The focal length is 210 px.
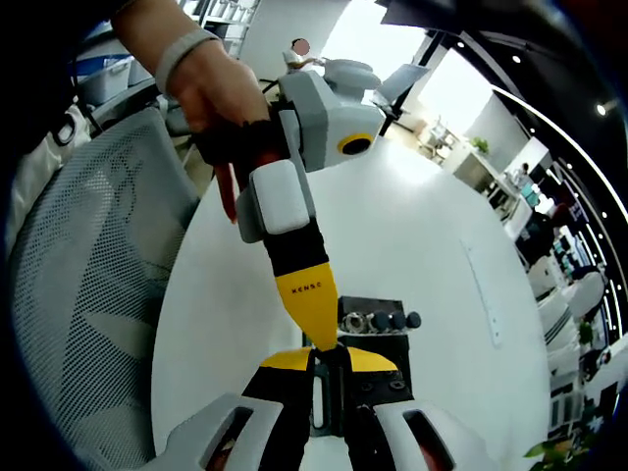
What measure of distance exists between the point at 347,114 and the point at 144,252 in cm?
25.1

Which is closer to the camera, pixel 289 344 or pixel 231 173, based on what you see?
pixel 231 173

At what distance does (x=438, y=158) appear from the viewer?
339.3cm

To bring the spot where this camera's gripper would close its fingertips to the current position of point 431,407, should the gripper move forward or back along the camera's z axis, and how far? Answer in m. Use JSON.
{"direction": "back", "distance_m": 0.079}

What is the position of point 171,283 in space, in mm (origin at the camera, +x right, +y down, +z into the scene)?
(-168, 37, 184)

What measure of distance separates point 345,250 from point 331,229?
4.0 centimetres

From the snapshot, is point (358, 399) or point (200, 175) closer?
point (358, 399)

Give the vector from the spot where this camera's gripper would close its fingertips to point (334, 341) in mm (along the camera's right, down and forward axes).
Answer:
(2, -9, -16)

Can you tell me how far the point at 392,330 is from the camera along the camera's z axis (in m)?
0.194

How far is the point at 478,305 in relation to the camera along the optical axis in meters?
0.341

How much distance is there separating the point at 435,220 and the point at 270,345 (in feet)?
1.458

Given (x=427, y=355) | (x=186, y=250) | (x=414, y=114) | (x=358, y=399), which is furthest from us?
(x=414, y=114)

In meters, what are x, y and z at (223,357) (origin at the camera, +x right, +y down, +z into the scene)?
(-0.096, 0.105, 0.165)

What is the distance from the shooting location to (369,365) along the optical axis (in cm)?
8.2

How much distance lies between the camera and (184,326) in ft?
0.547

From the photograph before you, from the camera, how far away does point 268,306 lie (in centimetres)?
21.1

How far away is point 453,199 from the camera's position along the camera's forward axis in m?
0.597

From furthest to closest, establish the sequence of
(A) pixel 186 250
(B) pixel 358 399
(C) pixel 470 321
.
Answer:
1. (C) pixel 470 321
2. (A) pixel 186 250
3. (B) pixel 358 399

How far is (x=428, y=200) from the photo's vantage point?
0.494m

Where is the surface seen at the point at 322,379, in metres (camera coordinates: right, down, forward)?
(-0.001, 0.134, 0.185)

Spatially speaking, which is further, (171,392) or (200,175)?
(200,175)

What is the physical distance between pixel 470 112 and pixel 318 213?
5.167m

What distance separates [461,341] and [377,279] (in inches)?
7.81

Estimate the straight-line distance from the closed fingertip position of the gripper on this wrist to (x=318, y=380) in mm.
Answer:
94

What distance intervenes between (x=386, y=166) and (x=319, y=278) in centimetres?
50.3

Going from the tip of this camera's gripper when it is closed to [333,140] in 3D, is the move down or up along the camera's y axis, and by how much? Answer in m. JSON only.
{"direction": "up", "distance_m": 0.136}

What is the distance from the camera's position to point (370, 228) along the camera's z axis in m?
0.336
